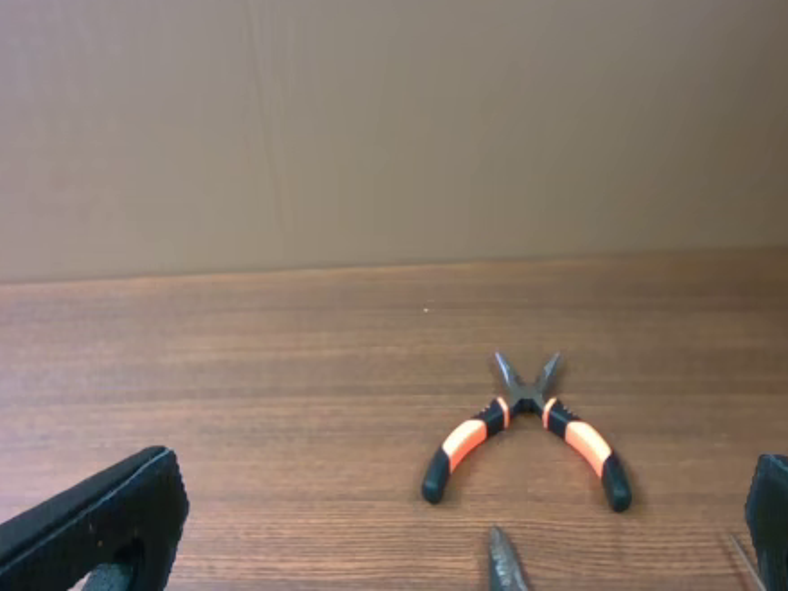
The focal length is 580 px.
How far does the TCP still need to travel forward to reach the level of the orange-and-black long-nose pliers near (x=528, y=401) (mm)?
253 mm
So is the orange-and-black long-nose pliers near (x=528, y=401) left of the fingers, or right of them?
right
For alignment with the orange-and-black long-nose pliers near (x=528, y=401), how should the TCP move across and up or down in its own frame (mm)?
right by 42 mm and down by 179 mm
